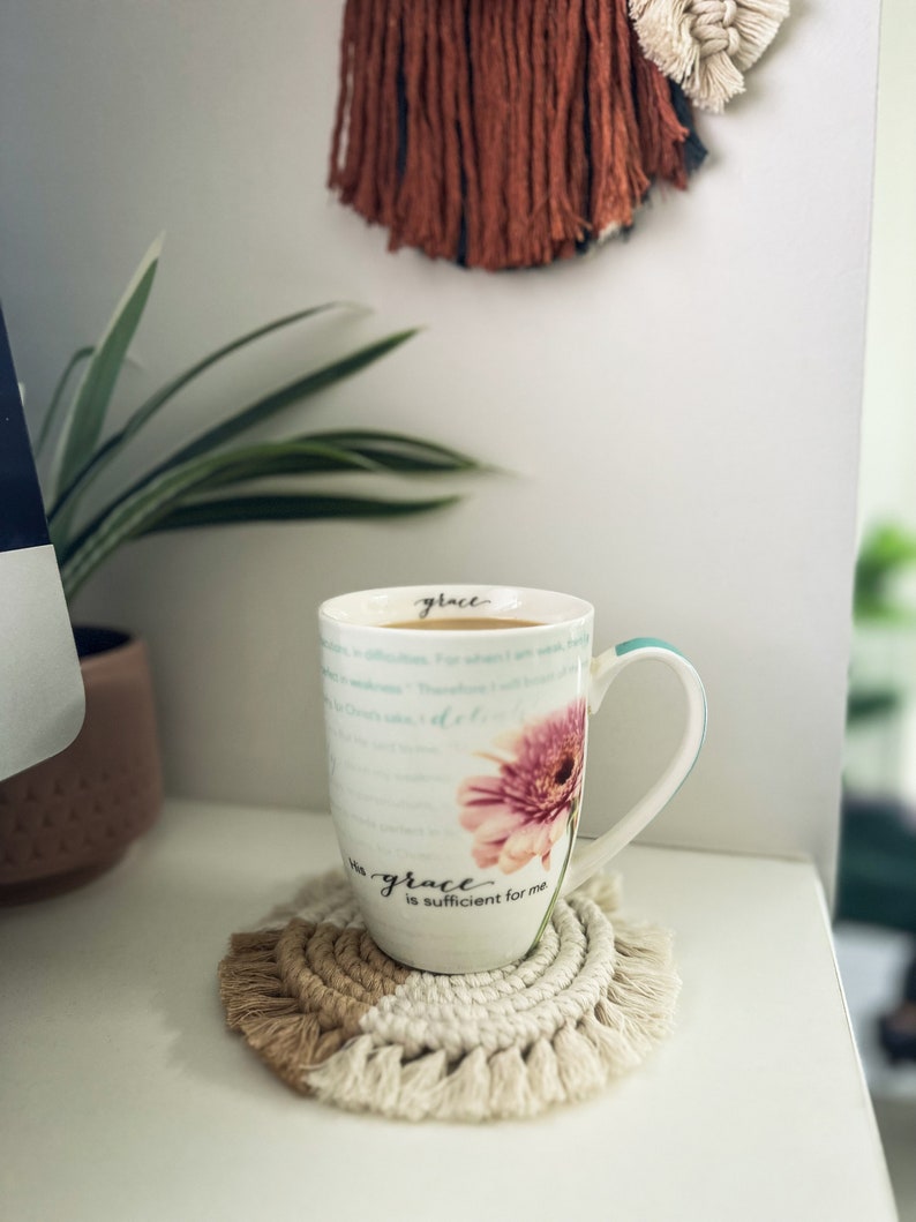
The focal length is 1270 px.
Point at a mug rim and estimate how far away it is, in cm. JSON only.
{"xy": [450, 592], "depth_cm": 43.0}
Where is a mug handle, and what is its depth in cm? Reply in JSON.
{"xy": [674, 769], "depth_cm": 40.0}
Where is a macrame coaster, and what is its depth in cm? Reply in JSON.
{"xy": [450, 1018], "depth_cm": 36.4}
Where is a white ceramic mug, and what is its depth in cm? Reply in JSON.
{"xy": [473, 762], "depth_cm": 36.3}
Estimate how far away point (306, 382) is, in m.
0.489
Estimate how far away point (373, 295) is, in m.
0.494
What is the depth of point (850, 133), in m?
0.435
